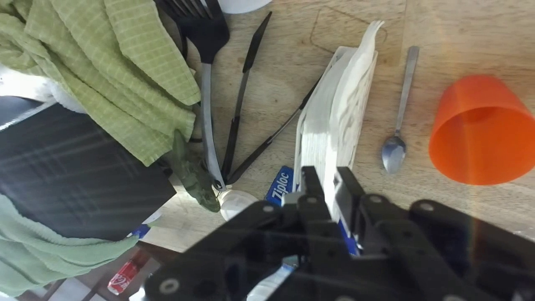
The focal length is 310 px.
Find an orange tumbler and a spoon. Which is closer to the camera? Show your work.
Orange tumbler: pixel (482, 143), depth ≈ 29.2 cm
Spoon: pixel (394, 147), depth ≈ 35.6 cm
Depths: 29.2 < 35.6
Closer: orange tumbler
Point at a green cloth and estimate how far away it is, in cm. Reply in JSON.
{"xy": [95, 44], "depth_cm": 37.2}
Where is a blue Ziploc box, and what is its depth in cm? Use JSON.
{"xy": [281, 186], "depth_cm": 42.4}
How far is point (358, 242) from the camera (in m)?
0.13
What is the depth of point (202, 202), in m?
0.53
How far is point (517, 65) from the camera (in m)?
0.28
